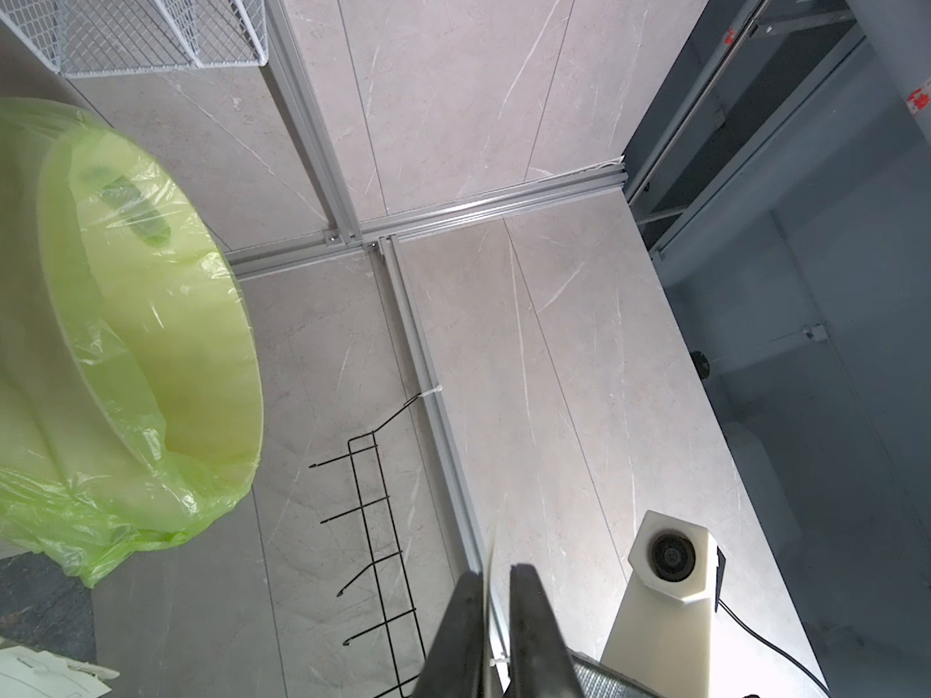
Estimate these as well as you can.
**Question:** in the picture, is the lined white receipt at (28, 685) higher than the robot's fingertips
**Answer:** No.

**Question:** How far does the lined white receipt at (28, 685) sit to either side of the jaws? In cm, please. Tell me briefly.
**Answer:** Should be 20.6 cm left.

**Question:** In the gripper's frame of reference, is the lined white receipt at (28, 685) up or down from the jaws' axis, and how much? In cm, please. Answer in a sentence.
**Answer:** Jog 12.0 cm down.

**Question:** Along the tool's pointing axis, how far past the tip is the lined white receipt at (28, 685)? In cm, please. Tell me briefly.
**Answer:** 4.6 cm in the pointing direction.

